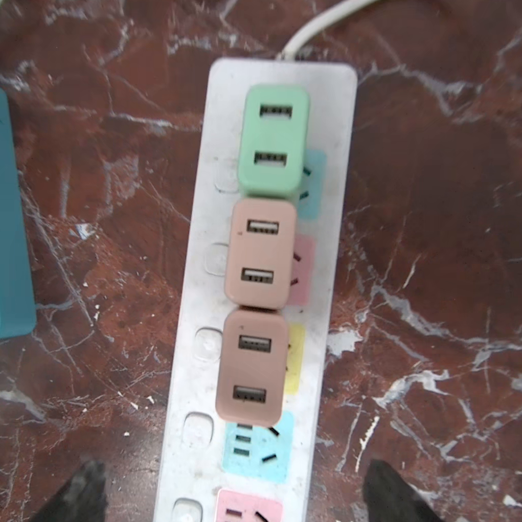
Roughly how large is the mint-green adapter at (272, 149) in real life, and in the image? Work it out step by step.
True size ≈ 4.2 cm
Edges: (268, 196), (278, 85)
Size in pixels = √((278 − 268)² + (196 − 85)²) = 111 px
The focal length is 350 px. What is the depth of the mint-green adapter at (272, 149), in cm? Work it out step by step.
Depth = focal length × true size ÷ size in pixels = 350 × 4.2 ÷ 111 = 13.2 cm
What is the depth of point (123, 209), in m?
0.22
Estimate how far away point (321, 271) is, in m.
0.18
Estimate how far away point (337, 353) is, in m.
0.20
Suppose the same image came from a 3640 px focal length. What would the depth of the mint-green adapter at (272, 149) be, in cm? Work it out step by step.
Depth = focal length × true size ÷ size in pixels = 3640 × 4.2 ÷ 111 = 137.7 cm
